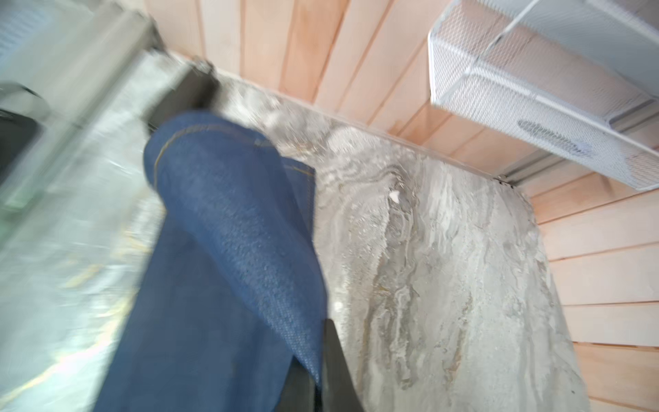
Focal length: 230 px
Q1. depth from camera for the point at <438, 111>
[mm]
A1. 417 millimetres.

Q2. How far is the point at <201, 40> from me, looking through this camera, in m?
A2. 0.379 metres.

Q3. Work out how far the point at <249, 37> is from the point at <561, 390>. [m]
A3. 0.647 metres.

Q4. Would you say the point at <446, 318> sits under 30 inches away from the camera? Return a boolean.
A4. True

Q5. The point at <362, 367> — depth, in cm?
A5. 25.0 centimetres.

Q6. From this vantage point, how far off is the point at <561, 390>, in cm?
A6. 30.8 centimetres.

